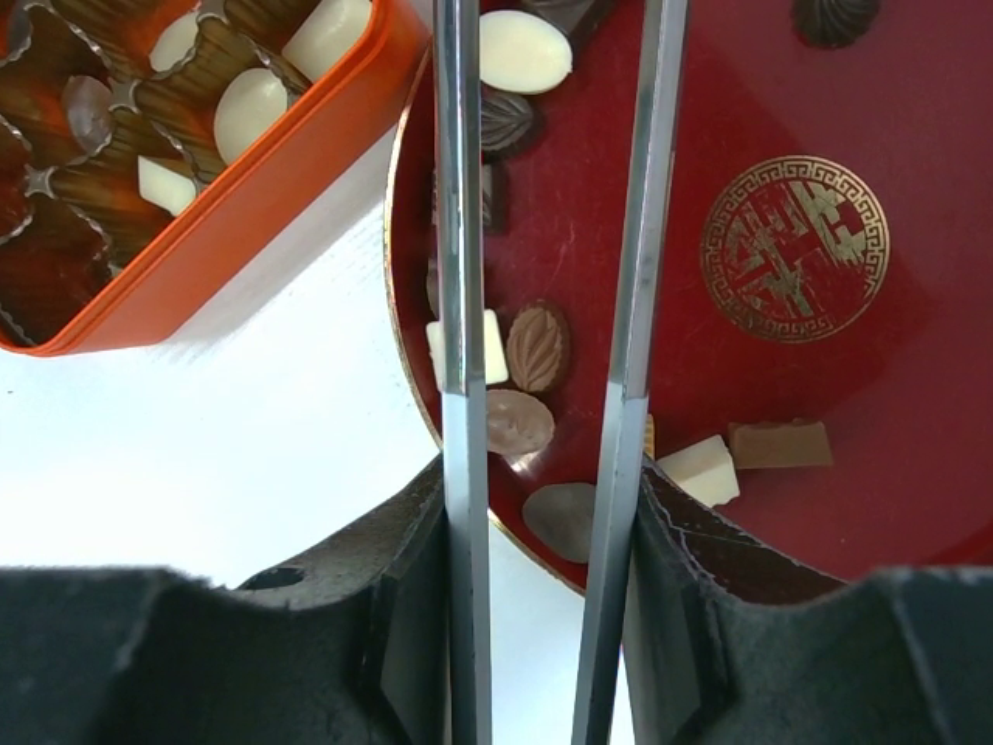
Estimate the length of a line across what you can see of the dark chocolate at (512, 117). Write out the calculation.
True size ≈ 2.1 cm
Opposite edges: (512, 93), (512, 154)
Apparent size = 154 − 93 = 61 px
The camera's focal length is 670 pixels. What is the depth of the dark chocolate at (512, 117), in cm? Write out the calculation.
Depth = focal length × true size / apparent size = 670 × 2.1 / 61 = 23.1 cm
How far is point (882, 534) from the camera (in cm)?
26.3
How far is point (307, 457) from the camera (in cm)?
28.3
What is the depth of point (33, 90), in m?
0.240
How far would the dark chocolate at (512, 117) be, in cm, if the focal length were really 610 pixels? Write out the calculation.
Depth = focal length × true size / apparent size = 610 × 2.1 / 61 = 21.0 cm
